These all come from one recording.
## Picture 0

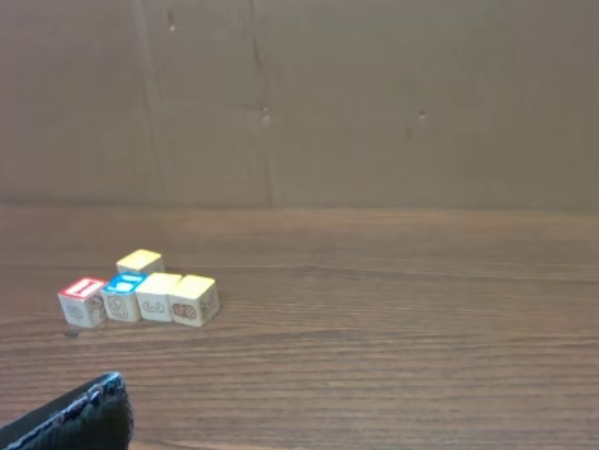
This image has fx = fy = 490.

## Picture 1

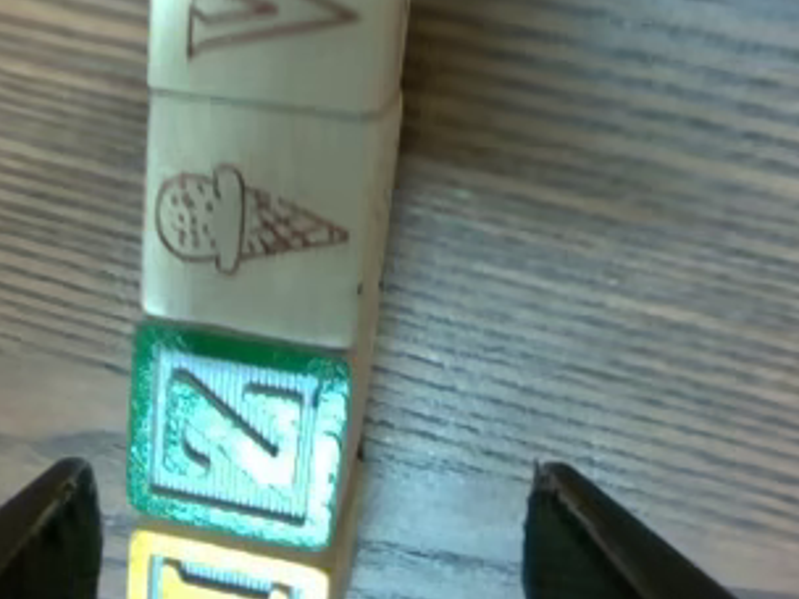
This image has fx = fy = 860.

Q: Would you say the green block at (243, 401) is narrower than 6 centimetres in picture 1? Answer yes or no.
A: yes
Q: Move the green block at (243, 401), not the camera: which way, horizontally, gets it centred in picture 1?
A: right
